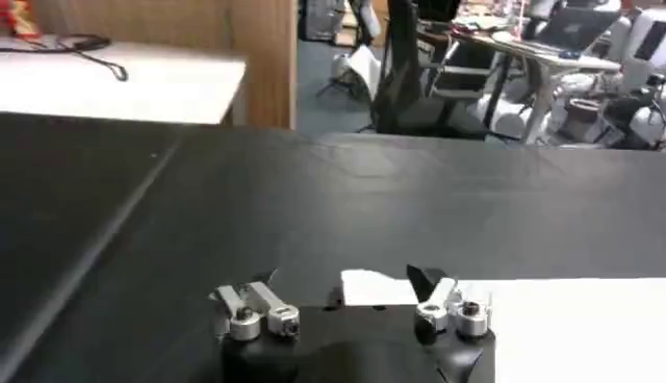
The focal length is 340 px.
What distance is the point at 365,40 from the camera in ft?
11.46

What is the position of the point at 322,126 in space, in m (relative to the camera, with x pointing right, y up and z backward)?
(-0.069, 0.532, -2.797)

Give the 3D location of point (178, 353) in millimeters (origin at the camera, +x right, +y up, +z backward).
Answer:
(-102, -108, -229)

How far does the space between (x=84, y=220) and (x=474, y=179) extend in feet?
1.50

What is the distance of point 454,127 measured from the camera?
1596 millimetres

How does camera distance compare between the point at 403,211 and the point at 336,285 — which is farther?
the point at 403,211

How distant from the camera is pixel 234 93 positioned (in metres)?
0.73

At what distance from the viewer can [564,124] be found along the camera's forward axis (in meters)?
3.04

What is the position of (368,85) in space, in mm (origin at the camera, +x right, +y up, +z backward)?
(370, 1022, -3309)

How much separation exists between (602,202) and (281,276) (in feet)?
1.39

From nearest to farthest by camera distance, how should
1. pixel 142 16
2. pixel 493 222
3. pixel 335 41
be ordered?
pixel 493 222
pixel 142 16
pixel 335 41

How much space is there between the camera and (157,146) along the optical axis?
0.47m

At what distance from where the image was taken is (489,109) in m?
2.56

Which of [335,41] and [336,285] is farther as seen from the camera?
[335,41]

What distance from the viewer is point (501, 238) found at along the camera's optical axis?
1.187 ft

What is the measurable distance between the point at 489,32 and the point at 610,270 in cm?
207.3

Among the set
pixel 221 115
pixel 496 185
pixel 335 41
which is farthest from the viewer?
pixel 335 41

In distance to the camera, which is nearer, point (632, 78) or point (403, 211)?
point (403, 211)

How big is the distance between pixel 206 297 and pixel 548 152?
1.850 feet

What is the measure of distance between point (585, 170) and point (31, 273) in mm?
679

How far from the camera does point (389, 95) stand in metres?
1.72

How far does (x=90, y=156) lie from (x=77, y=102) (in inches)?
9.80

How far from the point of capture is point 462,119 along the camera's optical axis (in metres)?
1.65
